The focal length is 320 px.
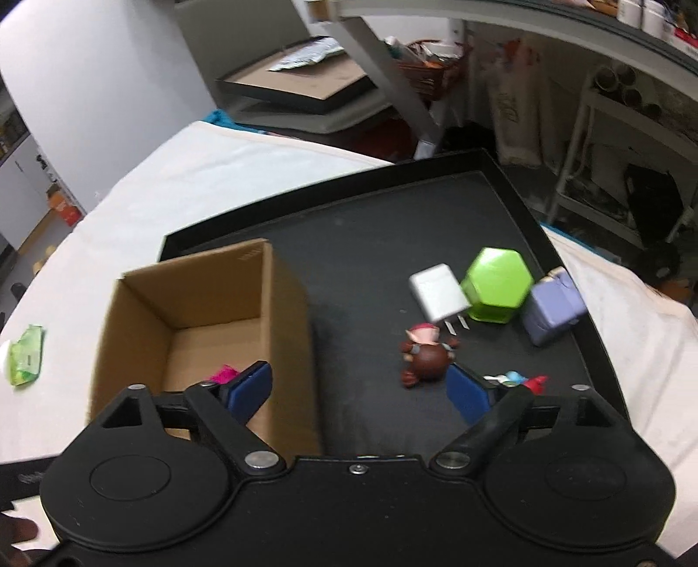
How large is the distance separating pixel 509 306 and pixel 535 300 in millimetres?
25

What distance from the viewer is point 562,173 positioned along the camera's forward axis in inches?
20.37

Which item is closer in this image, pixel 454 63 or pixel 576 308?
pixel 576 308

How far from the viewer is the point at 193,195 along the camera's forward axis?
0.439 metres

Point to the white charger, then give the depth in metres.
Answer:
(437, 291), 0.257 metres

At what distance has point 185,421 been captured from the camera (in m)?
0.078

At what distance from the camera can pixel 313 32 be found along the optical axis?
0.768 m

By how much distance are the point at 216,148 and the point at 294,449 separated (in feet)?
1.762

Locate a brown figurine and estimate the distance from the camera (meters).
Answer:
(425,355), 0.222 meters

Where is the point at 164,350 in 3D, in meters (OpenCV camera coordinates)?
(-0.186, 0.060, 0.266)

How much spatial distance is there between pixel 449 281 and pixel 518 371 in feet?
0.305

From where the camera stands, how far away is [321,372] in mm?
254

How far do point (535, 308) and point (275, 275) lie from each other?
0.616ft

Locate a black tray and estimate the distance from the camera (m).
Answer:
(392,208), 0.337 m

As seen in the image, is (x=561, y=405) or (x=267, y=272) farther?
(x=267, y=272)

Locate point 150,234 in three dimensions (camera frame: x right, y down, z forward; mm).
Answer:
(-311, -78, 408)

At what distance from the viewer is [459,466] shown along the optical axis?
0.054 meters

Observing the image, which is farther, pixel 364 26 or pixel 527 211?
pixel 364 26

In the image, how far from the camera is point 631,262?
0.497 m

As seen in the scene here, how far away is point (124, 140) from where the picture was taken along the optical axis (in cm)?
109.4
